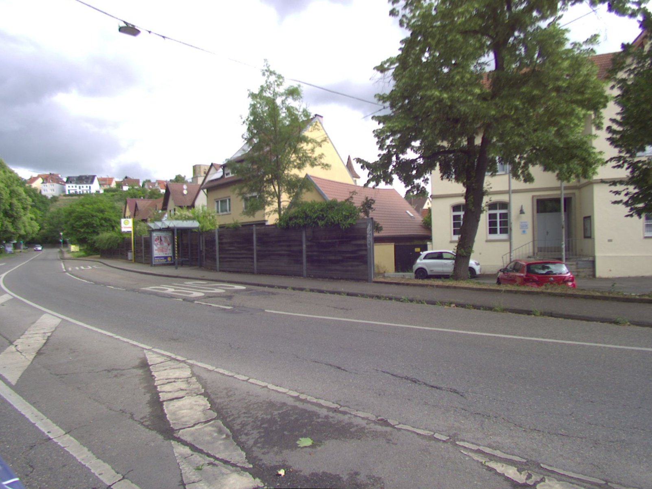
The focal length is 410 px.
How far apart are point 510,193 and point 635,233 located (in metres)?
5.64

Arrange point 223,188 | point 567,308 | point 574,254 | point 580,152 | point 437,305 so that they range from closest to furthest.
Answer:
point 567,308 < point 437,305 < point 580,152 < point 574,254 < point 223,188

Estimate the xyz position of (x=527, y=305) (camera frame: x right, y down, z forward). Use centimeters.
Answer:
(412, 122, 867)

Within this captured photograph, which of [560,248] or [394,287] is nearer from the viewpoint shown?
[394,287]

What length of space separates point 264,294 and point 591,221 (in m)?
17.6

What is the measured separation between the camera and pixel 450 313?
28.4 feet

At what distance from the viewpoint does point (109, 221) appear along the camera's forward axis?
1863 inches

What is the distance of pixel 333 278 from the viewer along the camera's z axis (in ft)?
47.3

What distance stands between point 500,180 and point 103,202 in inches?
1782

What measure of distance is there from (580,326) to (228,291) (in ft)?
31.4

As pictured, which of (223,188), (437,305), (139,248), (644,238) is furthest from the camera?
(223,188)

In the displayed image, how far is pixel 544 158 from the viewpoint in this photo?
13894mm

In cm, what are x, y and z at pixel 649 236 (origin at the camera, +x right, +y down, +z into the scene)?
(1496, -35, 1991)

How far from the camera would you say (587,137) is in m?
12.9

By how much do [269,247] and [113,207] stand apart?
41316 mm

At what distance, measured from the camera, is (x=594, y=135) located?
12.9 metres

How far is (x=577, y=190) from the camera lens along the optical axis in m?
22.9

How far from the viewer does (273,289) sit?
520 inches

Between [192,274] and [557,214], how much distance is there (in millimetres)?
20342

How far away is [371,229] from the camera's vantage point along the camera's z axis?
1334 cm

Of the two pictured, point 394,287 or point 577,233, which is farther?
point 577,233

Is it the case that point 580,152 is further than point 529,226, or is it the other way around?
point 529,226

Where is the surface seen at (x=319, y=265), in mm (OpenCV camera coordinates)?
(-265, 766, 14885)
